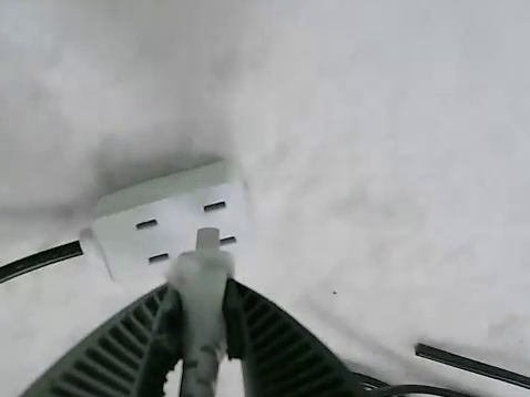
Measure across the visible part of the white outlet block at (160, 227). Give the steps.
Actual size ≈ 5.9 cm
Endpoints: (86, 251), (247, 200)
Size in pixels = sqrt((247 - 86)^2 + (251 - 200)^2) = 169 px
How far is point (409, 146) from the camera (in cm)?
15.2
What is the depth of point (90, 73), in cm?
14.8
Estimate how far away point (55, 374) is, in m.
0.093
